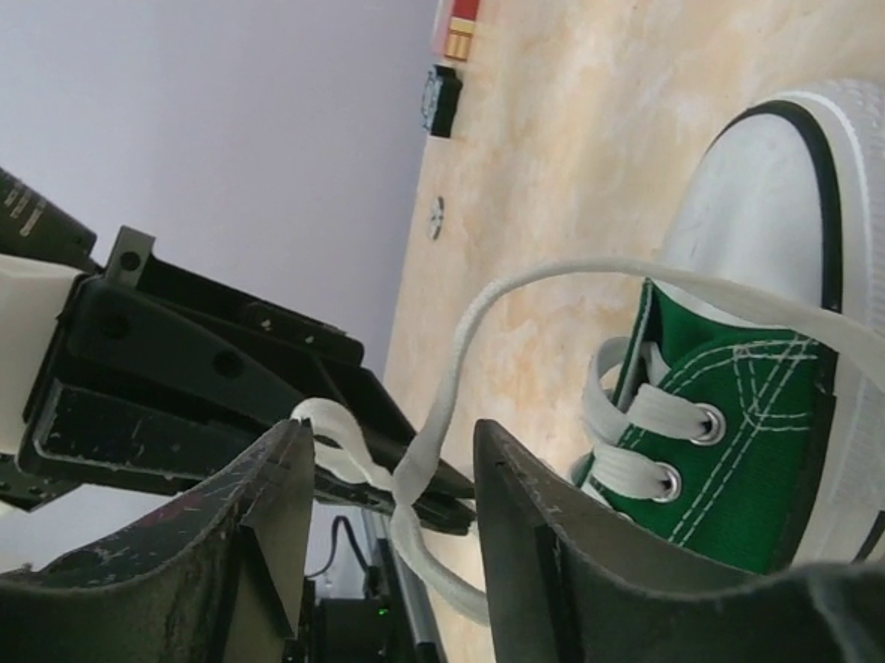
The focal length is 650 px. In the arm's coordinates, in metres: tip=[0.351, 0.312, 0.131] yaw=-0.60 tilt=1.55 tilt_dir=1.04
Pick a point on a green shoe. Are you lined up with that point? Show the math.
Green shoe: pixel (761, 458)
Where the gripper would land if it went straight down: (612, 460)
Gap right in the picture ≈ 0.026 m
Gap up in the picture ≈ -0.009 m
Picture right, in the arm's axes = (cos(yaw), sin(yaw)) = (cos(-0.60), sin(-0.60)) = (0.825, -0.565)
Picture up, in the arm's axes = (-sin(yaw), cos(yaw)) = (0.565, 0.825)
Move = gap right · picture right + gap up · picture up = 0.026 · (0.825, -0.565) + (-0.009) · (0.565, 0.825) = (0.016, -0.022) m
New position = tip + move = (0.351, 0.312) + (0.016, -0.022) = (0.367, 0.290) m
Length of the move = √(0.016² + (-0.022)²) = 0.027 m
Lined up (within 0.02 m)? 0.027 ≥ 0.02, so no
